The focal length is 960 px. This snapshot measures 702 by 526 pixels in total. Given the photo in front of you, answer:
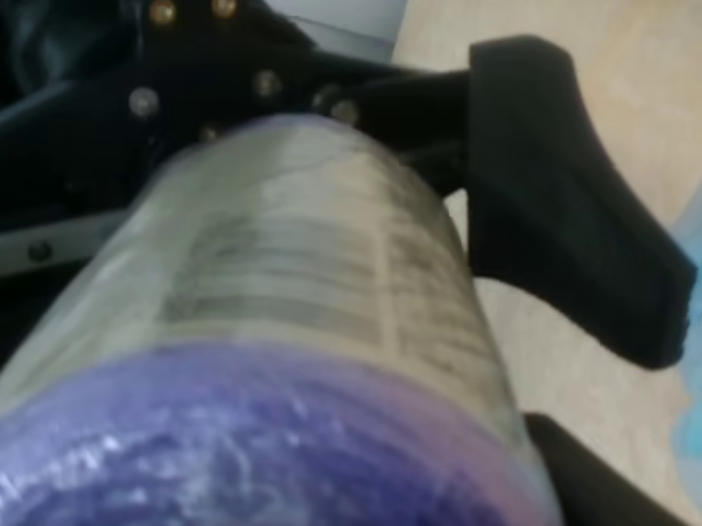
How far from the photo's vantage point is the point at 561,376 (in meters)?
0.381

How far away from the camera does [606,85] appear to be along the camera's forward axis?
11.96 inches

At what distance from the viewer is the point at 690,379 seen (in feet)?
0.609

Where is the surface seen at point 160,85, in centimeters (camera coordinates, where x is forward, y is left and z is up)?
(15.5, 3.0, 2.8)

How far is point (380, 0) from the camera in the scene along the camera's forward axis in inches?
15.43

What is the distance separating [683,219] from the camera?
0.638 ft

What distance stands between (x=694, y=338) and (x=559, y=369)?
20.0 cm

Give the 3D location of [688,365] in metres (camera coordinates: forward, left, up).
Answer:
(0.186, -0.066, -0.020)

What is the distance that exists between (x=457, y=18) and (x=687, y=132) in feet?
0.338

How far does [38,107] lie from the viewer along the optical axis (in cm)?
15.3

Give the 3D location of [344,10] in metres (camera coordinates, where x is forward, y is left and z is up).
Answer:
(0.395, 0.002, 0.103)

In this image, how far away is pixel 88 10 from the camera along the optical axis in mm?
162

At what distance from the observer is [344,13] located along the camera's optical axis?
39.6 centimetres

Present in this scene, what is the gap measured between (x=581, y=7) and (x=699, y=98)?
0.173 feet

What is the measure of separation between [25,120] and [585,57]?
0.675 ft

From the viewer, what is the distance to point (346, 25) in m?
0.399
